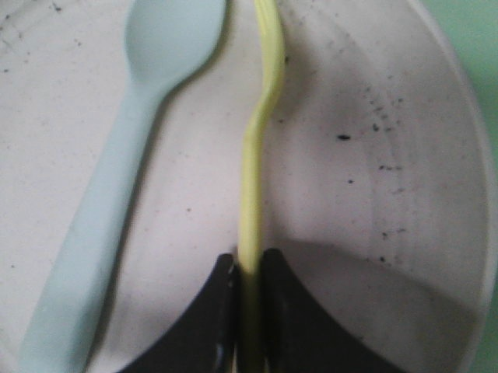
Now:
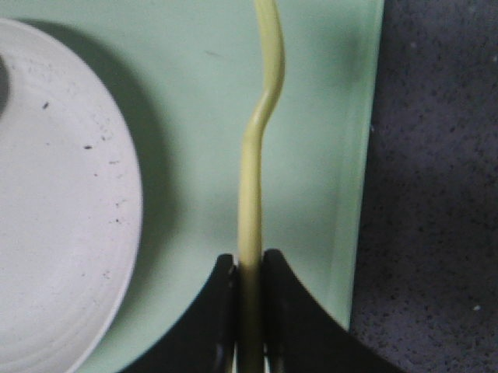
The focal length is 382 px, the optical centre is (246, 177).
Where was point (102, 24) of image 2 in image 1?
out of view
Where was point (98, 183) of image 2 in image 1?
[354, 195]
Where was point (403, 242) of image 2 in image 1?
out of view
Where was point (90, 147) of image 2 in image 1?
[350, 140]
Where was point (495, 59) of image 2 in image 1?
out of view
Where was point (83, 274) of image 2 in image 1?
hidden
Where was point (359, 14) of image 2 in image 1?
out of view
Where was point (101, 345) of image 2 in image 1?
out of view
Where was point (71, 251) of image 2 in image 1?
hidden
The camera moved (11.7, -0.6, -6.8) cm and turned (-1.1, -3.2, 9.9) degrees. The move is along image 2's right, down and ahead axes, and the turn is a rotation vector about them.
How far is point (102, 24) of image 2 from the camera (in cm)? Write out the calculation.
In image 1: out of view, so can't triangulate
Estimated depth ≈ 20.2 cm
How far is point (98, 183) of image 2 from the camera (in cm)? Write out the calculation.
In image 1: (354, 195)
Lens distortion: small
Without the rotation = (354, 195) rotated by (1.1, 3.2, -9.9) degrees = (378, 167)
Shift in x = 378 - 98 = 280 px
Pixels from centre = 378 - 246 = 132 px
Depth = (focal length · move right - pixels from centre · move ahead) / shift = (382 · 11.7 - 132 · (-6.8)) / 280 = (4469.4 - (-897.6)) / 280 = 5367 / 280 = 19.2 cm
